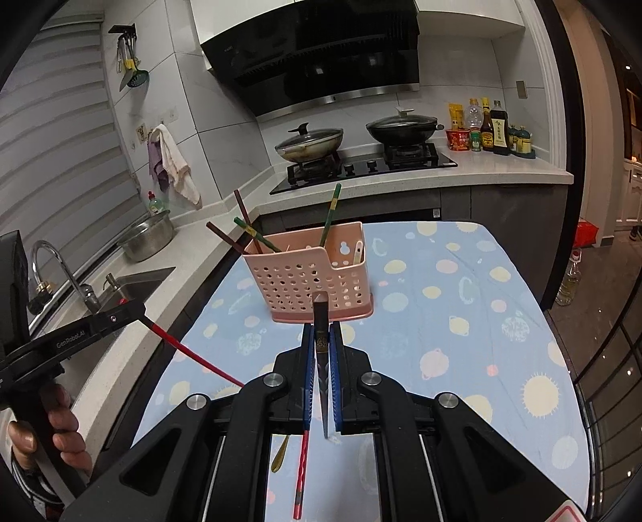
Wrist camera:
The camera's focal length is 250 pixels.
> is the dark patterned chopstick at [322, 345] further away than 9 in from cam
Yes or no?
No
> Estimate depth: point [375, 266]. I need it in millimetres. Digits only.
514
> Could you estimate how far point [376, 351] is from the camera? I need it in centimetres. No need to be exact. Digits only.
35
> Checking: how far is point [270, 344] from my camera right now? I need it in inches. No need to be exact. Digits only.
16
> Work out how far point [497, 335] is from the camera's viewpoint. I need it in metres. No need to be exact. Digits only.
0.30
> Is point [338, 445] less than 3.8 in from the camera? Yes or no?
No
